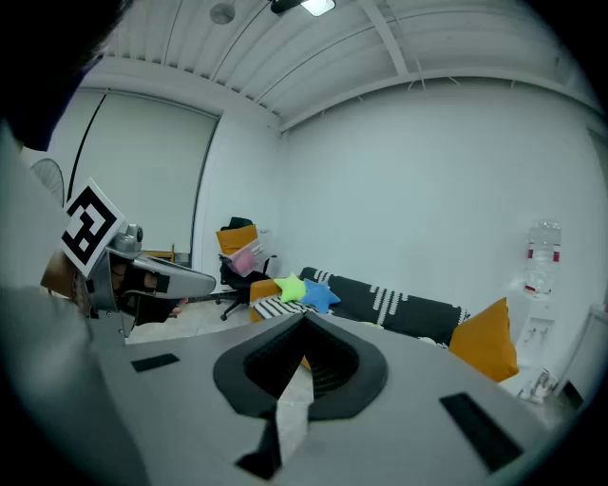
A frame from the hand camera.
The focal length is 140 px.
**Question:** Give me the depth of the point at [359, 289]. Measure in m. A rough figure will do. Reply in plain English.
**Answer:** Looks like 1.2 metres.

**Question:** For this image, is the point at [313, 214] less than 0.69 metres away from the camera?
**Answer:** No.

**Question:** Estimate how far from the lens the point at [268, 178] is. Measure in m. A rough figure will do. Reply in plain English.
**Answer:** 2.0 metres, roughly.

**Question:** How far away does the point at [249, 252] sit from the point where this was shot? Measure in m. A rough figure will do. Reply in plain English.
**Answer:** The camera is 1.5 metres from the point at [249, 252].

**Question:** Between the point at [393, 166] and the point at [249, 252], what's the distance? Measure in m. A rough figure will do. Reply in plain English.
**Answer:** They're about 1.7 metres apart.

**Question:** Roughly how far is the point at [359, 289] from the point at [268, 178] in the actual scene? Measure in m. A rough figure will do. Reply in plain English.
**Answer:** approx 1.9 metres

**Question:** Depth of the point at [393, 166] from the viewer? Measure in m. A rough figure will do. Reply in plain English.
**Answer:** That's 1.1 metres.

**Question:** i need the depth for the point at [268, 209]
Measure in m. A rough figure will do. Reply in plain English.
**Answer:** Approximately 2.1 metres.

